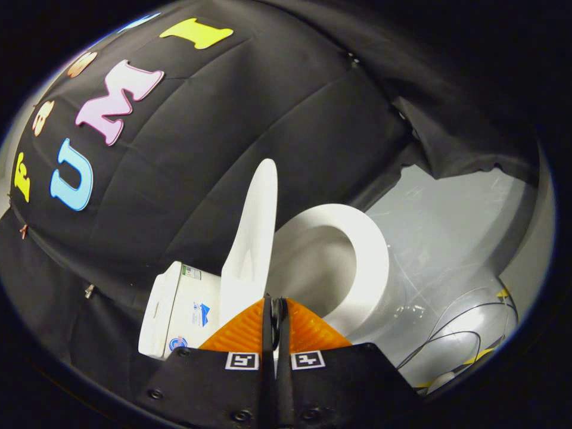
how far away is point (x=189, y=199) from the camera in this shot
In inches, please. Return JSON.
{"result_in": 25.8}
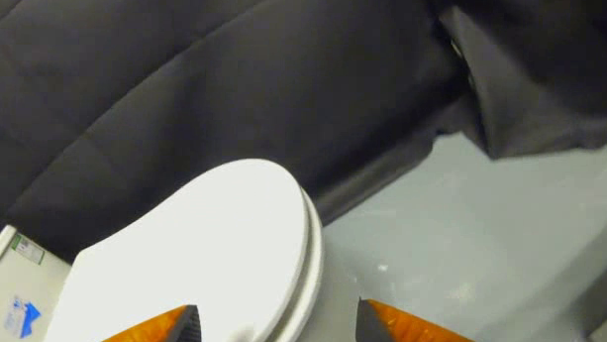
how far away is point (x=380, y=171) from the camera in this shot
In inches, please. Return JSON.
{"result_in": 31.8}
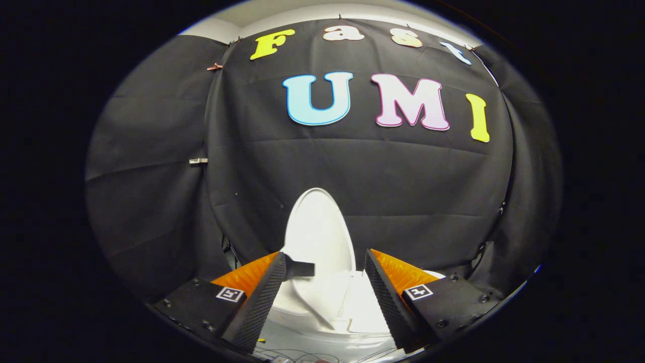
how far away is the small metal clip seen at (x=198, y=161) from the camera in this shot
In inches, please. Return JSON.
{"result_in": 27.8}
